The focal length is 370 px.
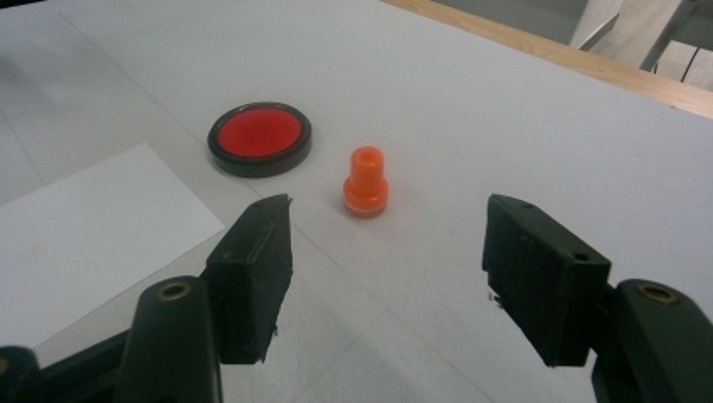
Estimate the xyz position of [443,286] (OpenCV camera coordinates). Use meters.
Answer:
(0.044, 0.043, 0.184)

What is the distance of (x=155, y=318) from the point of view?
6.1cm

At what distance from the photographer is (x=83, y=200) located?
0.721 feet

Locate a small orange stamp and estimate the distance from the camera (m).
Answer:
(365, 182), 0.197 m

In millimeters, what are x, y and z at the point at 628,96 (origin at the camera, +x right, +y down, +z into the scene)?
(230, -88, 307)

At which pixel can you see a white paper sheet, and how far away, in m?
[76,234], 0.202 m

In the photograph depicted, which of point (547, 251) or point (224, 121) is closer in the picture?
point (547, 251)

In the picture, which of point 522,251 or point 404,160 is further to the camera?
point 404,160

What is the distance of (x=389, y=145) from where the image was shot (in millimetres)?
259

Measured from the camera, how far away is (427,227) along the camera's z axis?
20.9cm

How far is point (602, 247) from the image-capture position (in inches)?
7.90

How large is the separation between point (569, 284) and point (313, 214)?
6.31 inches

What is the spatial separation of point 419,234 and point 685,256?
14.4cm

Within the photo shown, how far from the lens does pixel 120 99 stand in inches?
11.61

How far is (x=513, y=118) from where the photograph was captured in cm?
28.2

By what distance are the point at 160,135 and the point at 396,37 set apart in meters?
0.249

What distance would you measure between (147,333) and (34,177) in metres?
0.249

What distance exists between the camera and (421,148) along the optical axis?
0.840 ft

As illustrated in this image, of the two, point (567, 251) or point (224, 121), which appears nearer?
point (567, 251)
